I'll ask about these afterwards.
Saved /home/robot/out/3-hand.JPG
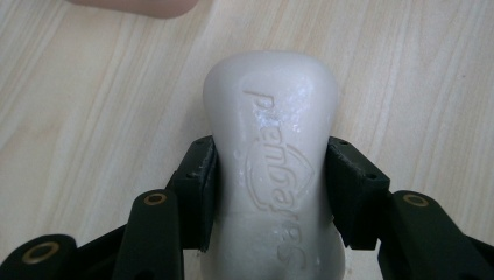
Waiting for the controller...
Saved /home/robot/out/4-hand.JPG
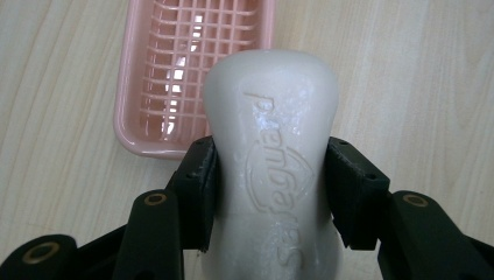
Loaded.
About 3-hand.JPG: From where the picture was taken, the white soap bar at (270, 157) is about 7.2 centimeters away.
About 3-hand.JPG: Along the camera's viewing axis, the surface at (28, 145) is 12.9 centimeters out.
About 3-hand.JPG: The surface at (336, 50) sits 13.3 centimeters from the camera.
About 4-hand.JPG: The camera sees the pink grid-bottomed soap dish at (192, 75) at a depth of 15.9 centimeters.
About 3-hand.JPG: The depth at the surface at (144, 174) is 12.6 centimeters.
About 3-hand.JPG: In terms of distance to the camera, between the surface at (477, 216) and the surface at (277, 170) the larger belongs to the surface at (477, 216).
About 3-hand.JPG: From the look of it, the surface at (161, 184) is 12.5 centimeters from the camera.
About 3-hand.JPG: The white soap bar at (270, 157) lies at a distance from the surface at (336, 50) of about 9.0 centimeters.
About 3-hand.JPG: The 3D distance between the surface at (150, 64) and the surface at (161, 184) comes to 6.3 centimeters.
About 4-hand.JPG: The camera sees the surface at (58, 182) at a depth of 16.9 centimeters.
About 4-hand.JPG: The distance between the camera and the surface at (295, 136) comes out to 7.4 centimeters.
